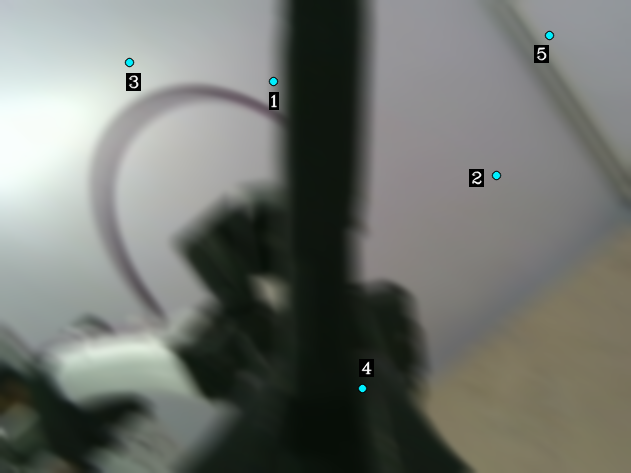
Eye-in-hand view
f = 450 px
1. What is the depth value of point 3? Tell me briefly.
73.8 cm.
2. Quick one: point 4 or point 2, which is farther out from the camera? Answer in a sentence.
The more distant is point 2.
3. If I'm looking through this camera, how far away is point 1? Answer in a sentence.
It's about 75.0 cm away.
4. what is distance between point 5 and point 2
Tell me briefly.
Close to 24.0 cm.
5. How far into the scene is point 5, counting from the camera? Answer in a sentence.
It's about 70.3 cm away.
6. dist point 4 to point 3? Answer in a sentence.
I'd say 79.8 cm.
